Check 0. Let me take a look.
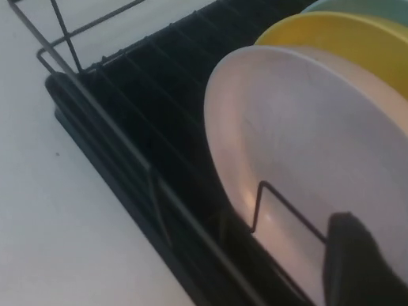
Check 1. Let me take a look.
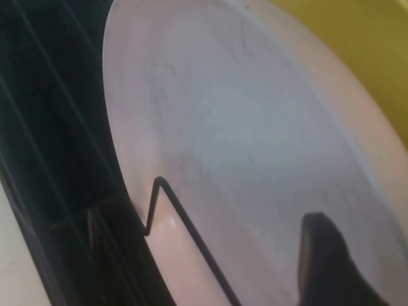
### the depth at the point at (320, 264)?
3.4 inches.

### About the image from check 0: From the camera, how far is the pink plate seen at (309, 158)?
9.7 inches.

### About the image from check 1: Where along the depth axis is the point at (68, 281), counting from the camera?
10.1 inches.

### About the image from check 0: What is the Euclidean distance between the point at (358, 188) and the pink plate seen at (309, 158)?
1.2 inches.

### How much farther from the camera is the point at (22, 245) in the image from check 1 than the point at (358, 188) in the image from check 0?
2.3 inches.

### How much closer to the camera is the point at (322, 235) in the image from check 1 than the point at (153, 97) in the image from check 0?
12.3 inches.

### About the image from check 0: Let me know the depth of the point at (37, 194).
16.0 inches.

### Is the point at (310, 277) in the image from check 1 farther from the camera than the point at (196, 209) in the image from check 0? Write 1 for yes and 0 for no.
0

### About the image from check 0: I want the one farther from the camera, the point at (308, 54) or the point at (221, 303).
The point at (221, 303).

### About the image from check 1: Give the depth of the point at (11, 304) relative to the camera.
10.3 inches.

